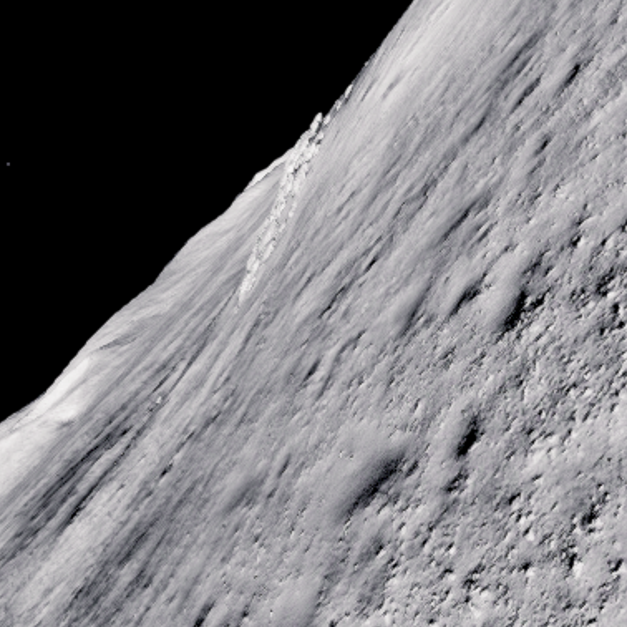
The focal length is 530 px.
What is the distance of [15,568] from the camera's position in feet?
119

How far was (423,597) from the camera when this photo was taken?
4381mm

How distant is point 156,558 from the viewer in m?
12.0

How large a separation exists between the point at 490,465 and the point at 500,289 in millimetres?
2078

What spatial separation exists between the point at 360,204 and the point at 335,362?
606cm

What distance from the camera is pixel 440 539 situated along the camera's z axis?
15.0 ft

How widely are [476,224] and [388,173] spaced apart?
626 centimetres

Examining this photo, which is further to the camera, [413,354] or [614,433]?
[413,354]

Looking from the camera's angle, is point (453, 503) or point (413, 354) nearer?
point (453, 503)

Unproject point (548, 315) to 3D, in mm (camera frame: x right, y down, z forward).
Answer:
(2085, -10, 4931)

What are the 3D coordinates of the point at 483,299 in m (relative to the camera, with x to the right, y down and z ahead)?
(1.87, -0.19, 6.05)

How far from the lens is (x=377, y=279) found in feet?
31.5

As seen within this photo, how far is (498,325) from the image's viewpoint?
5519 millimetres

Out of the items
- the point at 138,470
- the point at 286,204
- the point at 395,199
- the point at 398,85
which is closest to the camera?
the point at 395,199

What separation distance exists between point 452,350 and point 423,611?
8.55 ft

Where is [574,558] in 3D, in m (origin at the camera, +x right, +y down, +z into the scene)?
(1.56, 1.45, 3.48)

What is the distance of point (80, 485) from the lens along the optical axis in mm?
39829

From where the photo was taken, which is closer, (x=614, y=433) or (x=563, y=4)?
(x=614, y=433)

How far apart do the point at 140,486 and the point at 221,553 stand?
12.4 m

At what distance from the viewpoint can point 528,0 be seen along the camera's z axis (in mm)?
11061

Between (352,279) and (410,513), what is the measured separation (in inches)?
252

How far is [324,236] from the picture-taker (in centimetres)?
1555

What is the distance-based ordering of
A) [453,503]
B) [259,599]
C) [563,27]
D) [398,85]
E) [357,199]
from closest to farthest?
[453,503]
[259,599]
[563,27]
[357,199]
[398,85]
